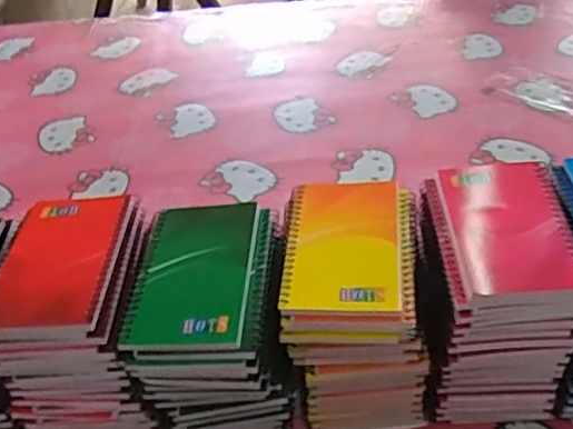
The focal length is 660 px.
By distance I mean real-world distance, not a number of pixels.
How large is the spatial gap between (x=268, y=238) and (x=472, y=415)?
0.213 meters

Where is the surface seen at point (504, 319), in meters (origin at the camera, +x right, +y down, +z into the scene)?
(0.147, 0.071, 0.443)

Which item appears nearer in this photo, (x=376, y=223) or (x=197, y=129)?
(x=376, y=223)

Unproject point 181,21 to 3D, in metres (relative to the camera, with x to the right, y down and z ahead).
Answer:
(-0.179, -0.331, 1.144)

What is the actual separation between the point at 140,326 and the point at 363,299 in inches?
5.88

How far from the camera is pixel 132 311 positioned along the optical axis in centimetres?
45.7

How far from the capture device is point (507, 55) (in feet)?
3.109

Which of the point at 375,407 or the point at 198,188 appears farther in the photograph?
the point at 198,188

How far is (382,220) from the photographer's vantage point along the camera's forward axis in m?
0.495

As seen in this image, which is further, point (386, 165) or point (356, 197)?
point (386, 165)

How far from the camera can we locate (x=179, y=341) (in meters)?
0.437

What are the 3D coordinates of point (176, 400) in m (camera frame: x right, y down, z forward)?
(-0.079, 0.134, 0.479)

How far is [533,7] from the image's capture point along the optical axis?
106.0cm

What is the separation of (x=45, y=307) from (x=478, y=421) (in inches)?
13.30

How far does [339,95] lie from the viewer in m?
0.910

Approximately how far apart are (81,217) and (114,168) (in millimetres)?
315

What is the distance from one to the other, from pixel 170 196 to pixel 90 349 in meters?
0.349

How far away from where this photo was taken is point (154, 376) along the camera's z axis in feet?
1.481

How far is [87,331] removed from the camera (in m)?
0.444

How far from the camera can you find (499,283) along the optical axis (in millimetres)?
442

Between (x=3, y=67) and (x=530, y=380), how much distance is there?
93.5 centimetres

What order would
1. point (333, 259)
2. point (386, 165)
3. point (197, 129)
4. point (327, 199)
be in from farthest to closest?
point (197, 129)
point (386, 165)
point (327, 199)
point (333, 259)

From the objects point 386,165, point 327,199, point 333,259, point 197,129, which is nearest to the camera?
point 333,259
